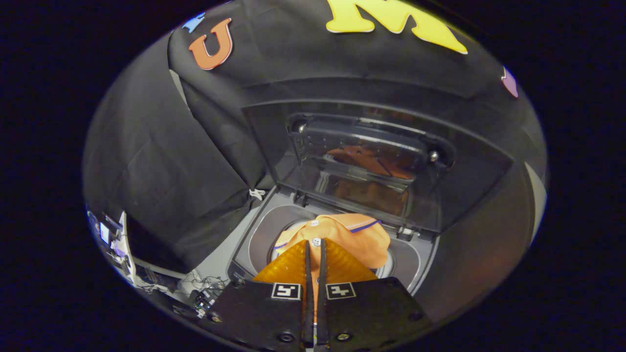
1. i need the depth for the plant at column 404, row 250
Not found
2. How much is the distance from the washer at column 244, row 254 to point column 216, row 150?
28.4 inches
